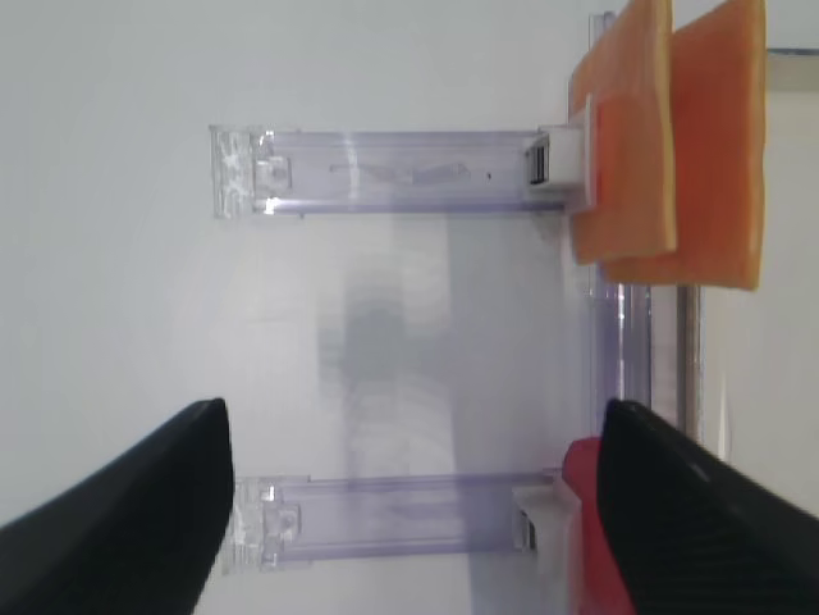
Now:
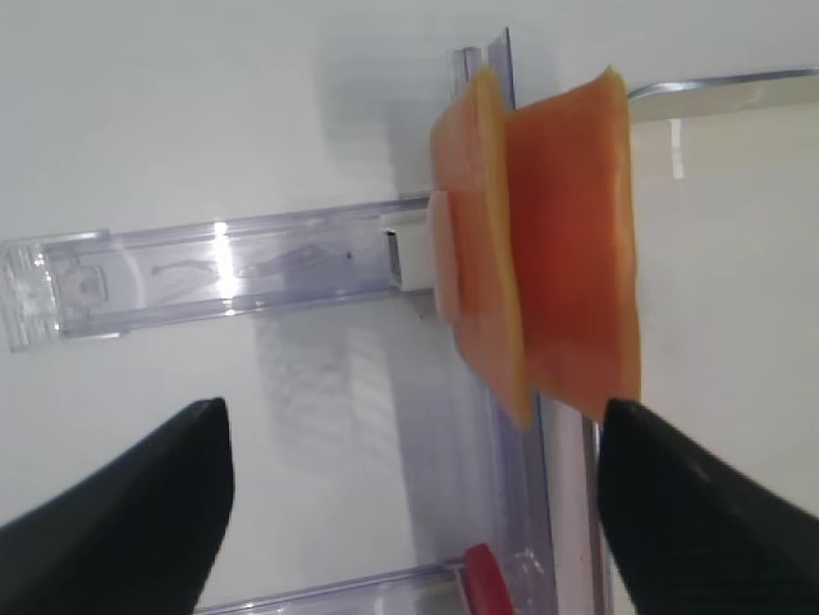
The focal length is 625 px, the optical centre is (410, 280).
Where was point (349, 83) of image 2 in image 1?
[507, 34]
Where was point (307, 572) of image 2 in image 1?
[419, 451]
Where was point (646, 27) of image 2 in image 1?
hidden
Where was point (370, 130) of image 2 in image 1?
[519, 73]
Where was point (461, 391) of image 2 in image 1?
[570, 307]
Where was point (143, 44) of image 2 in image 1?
out of view
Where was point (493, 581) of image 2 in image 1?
hidden
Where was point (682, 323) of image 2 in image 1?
[771, 272]
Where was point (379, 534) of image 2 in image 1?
[484, 427]
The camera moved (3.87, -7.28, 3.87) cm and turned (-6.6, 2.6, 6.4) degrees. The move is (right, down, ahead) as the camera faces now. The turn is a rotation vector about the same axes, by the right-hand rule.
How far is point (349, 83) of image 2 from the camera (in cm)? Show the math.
Match in image 1: (507, 34)
Lens distortion: small
With the camera's turn undone = (507, 34) rotated by (6.6, -2.6, -6.4) degrees = (449, -60)
Shift in y = -60 - 83 = -143 px
Pixels from centre = -60 - 280 = -340 px
Depth = (focal length · move down - pixels from centre · move ahead) / shift = (625 · (-7.28) - (-340) · 3.87) / (-143) = (-4550 - (-1315.8)) / (-143) = -3234.2 / (-143) = 22.6 cm
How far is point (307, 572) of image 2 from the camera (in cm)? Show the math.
Match in image 1: (419, 451)
Lens distortion: small
With the camera's turn undone = (419, 451) rotated by (6.6, -2.6, -6.4) degrees = (405, 375)
Shift in y = 375 - 572 = -197 px
Pixels from centre = 375 - 280 = 95 px
Depth = (focal length · move down - pixels from centre · move ahead) / shift = (625 · (-7.28) - 95 · 3.87) / (-197) = (-4550 - 367.65) / (-197) = -4917.65 / (-197) = 25.0 cm
